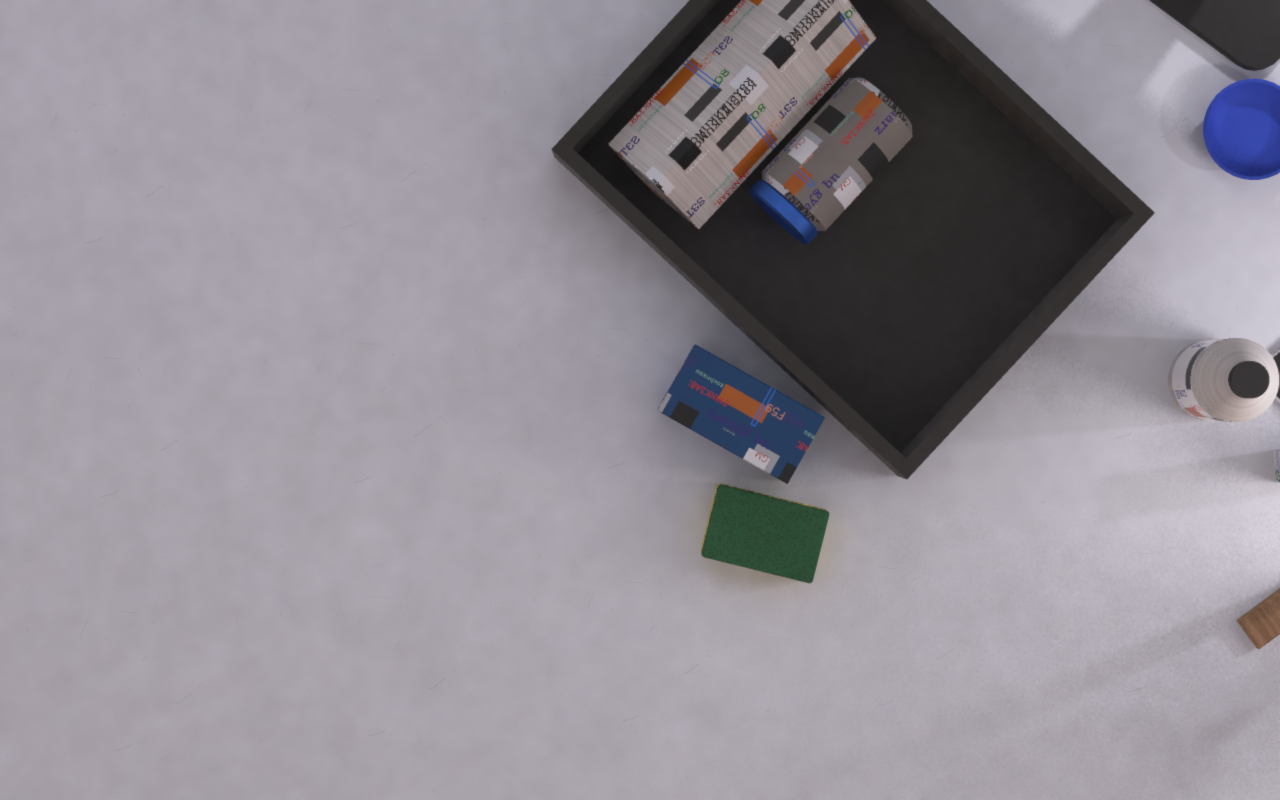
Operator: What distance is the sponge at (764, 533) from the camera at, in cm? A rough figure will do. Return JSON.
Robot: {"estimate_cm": 210}
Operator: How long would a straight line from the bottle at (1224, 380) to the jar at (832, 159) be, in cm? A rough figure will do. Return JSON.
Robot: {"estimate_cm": 36}
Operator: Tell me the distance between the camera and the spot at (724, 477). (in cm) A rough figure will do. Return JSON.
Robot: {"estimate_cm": 214}
